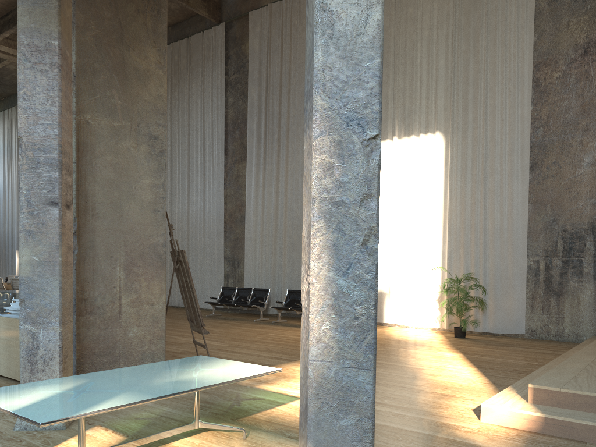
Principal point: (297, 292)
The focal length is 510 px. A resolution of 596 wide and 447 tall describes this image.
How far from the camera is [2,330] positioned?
19.5ft

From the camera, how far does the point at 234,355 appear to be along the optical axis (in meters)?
7.78

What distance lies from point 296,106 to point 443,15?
4.23m

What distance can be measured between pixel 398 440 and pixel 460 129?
8.89 metres

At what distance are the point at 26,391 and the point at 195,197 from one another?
13.7 metres

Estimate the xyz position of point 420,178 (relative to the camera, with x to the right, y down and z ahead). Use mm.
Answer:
(2773, -2573, 11578)

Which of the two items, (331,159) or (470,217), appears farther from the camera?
(470,217)

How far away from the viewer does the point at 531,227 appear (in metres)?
10.4

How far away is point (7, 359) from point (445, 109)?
9758mm

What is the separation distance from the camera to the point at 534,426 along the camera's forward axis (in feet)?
14.0

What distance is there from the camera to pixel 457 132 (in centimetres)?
1106

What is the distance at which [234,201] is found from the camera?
50.6ft

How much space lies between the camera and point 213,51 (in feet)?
51.0

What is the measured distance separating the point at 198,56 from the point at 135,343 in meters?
13.2

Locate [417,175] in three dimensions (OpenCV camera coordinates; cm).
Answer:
(274, -268, 1171)

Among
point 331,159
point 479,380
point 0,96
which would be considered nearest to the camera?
point 331,159

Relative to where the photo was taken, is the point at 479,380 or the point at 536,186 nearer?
the point at 479,380

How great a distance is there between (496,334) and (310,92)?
31.3 ft

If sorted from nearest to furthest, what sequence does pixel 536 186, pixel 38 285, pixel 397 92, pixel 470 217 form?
pixel 38 285 < pixel 536 186 < pixel 470 217 < pixel 397 92

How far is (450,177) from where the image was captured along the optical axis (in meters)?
11.1

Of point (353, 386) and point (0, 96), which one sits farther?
point (0, 96)

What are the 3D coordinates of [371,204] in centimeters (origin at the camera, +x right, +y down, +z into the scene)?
(34, -42, 240)

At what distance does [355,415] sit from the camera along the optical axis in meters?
2.42
